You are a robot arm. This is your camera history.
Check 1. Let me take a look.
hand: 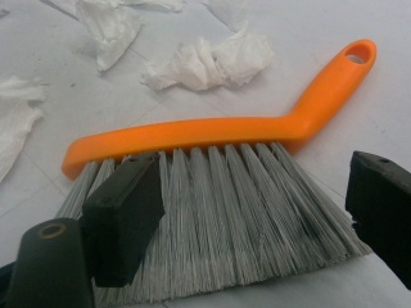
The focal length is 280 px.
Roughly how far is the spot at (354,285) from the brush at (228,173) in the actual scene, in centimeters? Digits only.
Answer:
7.4
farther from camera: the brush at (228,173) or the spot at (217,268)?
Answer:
brush at (228,173)
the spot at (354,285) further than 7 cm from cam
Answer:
yes
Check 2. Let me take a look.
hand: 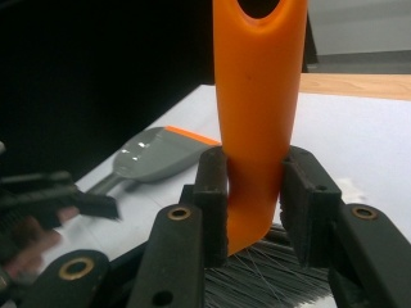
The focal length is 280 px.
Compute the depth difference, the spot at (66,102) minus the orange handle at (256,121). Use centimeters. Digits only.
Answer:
76.8
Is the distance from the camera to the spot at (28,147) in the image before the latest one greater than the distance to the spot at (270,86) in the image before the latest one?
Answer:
no
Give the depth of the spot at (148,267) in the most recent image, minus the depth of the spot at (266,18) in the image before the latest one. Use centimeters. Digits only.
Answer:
-16.3
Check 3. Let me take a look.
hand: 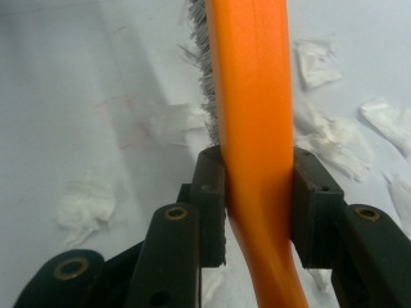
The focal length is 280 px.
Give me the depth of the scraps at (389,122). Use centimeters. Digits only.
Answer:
22.9
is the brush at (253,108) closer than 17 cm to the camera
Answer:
yes
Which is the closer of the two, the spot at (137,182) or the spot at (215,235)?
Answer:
spot at (215,235)
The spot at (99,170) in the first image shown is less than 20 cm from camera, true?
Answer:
yes
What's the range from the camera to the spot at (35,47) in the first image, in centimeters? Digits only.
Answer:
19.8
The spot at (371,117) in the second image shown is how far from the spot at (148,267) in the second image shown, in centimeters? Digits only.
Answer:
37.8
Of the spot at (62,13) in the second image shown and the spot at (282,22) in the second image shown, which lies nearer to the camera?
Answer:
spot at (282,22) in the second image shown
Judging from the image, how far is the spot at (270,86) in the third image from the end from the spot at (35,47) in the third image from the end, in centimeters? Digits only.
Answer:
16.1
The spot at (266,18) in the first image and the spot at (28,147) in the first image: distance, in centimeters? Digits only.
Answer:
18.7
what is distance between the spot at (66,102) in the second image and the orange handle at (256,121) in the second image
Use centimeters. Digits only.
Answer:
88.8
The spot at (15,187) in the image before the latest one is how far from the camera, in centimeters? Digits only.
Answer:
25.2
